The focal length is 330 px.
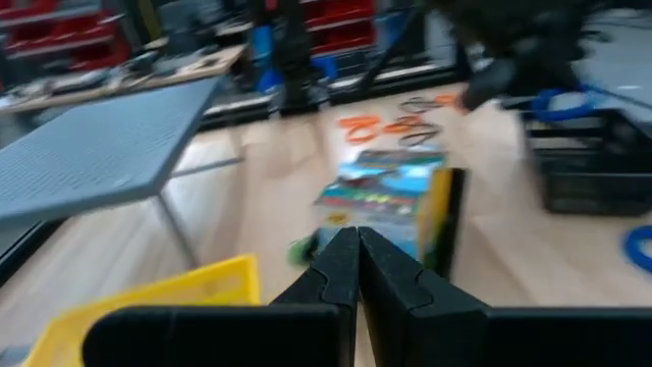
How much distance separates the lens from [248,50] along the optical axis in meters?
2.221

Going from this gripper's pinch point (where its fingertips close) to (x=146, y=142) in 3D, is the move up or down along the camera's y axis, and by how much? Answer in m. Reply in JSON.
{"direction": "up", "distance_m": 0.060}

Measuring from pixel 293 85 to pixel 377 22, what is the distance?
3.382 metres

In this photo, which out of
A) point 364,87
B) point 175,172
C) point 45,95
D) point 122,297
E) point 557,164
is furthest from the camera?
point 45,95

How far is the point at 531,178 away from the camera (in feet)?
1.248

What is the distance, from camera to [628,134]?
0.354 meters

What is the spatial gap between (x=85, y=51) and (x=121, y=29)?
55.2 centimetres

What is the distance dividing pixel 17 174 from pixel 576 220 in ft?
1.669

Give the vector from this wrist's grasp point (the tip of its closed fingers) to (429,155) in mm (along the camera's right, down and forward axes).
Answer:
(71, -44, 157)

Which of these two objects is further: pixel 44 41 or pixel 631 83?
pixel 44 41

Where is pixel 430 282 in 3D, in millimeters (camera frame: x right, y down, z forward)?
(21, 20, 68)

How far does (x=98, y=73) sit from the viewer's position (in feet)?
6.844

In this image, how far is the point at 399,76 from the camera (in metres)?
0.750

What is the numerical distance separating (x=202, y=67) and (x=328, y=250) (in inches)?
77.44

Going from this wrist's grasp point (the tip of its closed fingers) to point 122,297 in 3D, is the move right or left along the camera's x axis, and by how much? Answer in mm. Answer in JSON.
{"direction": "left", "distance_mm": 166}

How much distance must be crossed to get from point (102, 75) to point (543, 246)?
8.021 ft

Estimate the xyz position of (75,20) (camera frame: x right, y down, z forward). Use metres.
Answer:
(-2.850, -1.866, 3.679)

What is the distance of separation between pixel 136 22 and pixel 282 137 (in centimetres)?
405.9

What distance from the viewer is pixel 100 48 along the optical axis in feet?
12.453

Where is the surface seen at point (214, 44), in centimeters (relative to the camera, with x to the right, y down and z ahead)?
(-81.7, -101.6, 234.6)

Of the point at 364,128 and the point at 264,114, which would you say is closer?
the point at 364,128

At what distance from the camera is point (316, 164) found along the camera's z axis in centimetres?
50.2

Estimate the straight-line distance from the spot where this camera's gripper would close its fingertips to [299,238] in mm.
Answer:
260

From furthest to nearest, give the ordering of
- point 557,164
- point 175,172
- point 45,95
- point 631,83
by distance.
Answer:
1. point 631,83
2. point 45,95
3. point 175,172
4. point 557,164

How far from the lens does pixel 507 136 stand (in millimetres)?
478

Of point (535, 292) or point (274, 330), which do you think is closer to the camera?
point (274, 330)

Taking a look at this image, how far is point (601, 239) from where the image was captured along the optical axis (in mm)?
291
